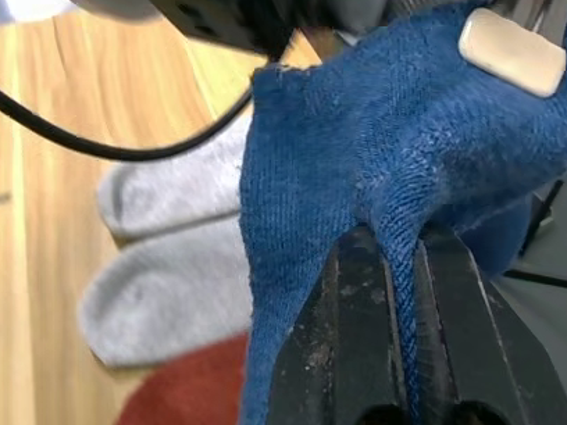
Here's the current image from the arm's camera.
depth reading for pixel (384, 157) ... 9.7 centimeters
deeper object, pixel (96, 356) vs pixel (277, 7) ... pixel (96, 356)
pixel (398, 227) depth value ... 8.8 centimeters
closest to lens, pixel (462, 43) or pixel (200, 247) ... pixel (462, 43)
pixel (234, 9) range from camera ... 12.5 centimeters
d(pixel (462, 43), pixel (398, 227)) ... 4.4 centimeters
